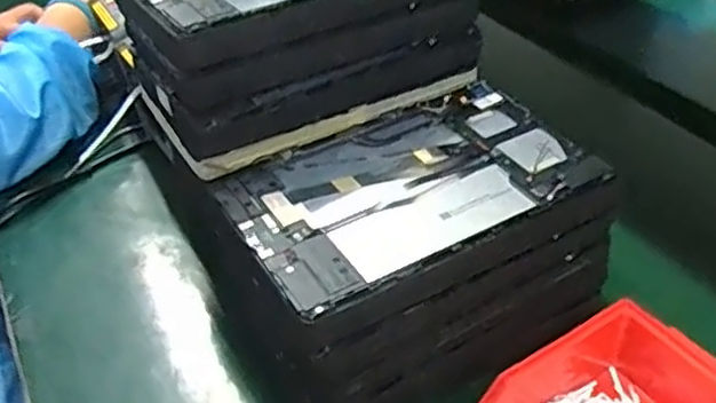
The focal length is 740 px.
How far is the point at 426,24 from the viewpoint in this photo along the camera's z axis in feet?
1.83

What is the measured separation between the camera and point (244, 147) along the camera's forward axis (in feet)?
1.74

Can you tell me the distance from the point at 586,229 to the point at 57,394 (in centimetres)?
40.2

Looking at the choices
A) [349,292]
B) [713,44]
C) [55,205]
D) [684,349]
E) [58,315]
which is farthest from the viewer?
[713,44]

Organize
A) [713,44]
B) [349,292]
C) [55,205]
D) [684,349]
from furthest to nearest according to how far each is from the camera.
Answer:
[713,44] > [55,205] > [684,349] > [349,292]

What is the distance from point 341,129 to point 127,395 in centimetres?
25.3

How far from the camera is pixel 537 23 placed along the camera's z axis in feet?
3.50

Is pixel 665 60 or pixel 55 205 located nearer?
pixel 55 205

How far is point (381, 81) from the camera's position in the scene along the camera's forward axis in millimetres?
562

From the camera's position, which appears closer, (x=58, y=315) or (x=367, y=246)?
(x=367, y=246)

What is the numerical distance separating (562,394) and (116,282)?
382 mm

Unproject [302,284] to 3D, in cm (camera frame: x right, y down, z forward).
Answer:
(-3.2, 4.8, 42.9)

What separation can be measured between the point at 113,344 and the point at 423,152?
288 millimetres

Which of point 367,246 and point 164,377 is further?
point 164,377

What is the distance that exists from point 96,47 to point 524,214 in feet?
1.80

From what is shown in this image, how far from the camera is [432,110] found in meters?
0.56

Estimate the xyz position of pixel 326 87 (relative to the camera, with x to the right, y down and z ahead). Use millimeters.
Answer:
(-23, -83, 540)

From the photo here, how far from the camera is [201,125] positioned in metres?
0.50

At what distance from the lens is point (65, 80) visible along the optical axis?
2.645 ft

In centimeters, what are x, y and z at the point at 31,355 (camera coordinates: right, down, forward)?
(-25.5, 12.0, 57.5)

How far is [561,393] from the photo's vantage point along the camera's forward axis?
0.52 m

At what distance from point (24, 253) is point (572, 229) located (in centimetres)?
48.7

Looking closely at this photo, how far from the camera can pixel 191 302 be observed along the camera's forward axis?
629mm
